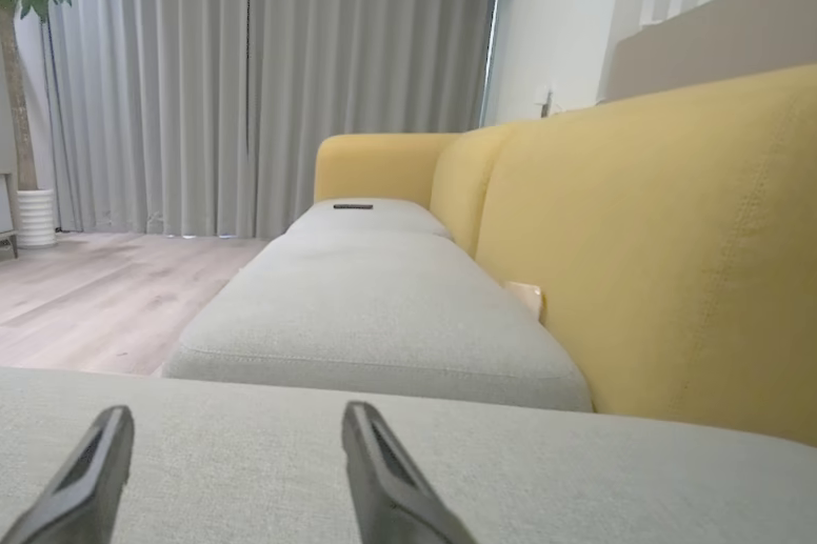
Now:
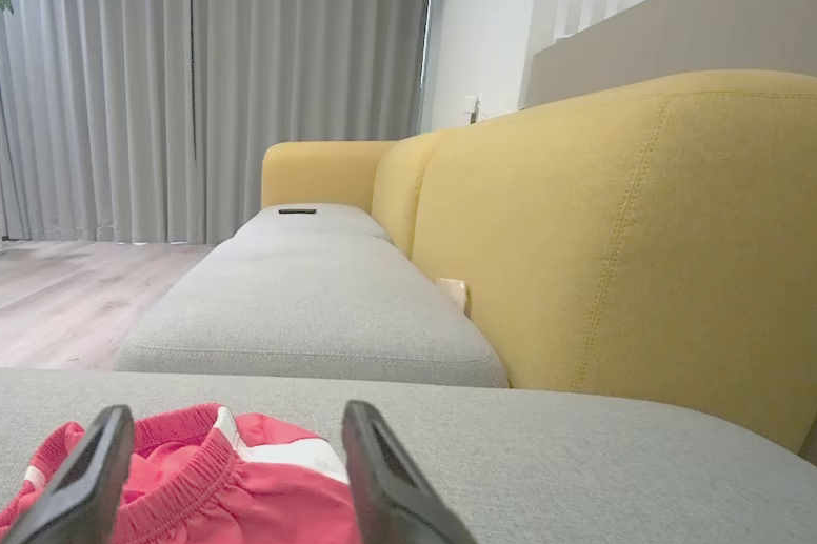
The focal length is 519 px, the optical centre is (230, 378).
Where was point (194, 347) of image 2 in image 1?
[250, 353]
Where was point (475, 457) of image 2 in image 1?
[579, 502]
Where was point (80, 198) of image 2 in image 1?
[131, 190]
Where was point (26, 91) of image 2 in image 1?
[82, 83]
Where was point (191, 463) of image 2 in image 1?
moved
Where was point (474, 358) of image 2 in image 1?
[555, 374]
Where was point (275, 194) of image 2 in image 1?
[328, 188]
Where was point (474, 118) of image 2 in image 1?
[546, 110]
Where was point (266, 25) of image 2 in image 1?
[325, 14]
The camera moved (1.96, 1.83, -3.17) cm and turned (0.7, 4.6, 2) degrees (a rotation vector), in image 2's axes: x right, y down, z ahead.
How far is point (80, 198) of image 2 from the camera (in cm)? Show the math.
In image 1: (131, 190)
Lens distortion: small
Corrected for the turn = (131, 190) rotated by (-0.7, -4.6, -2) degrees = (81, 198)
Parallax in x = 81 - 80 = 1 px, too small to triangulate
Depth ≈ 396.3 cm
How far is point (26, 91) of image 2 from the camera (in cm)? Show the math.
In image 1: (82, 83)
Lens distortion: small
Corrected for the turn = (82, 83) rotated by (-0.7, -4.6, -2) degrees = (27, 90)
Parallax in x = 27 - 26 = 1 px, too small to triangulate
Depth ≈ 372.1 cm
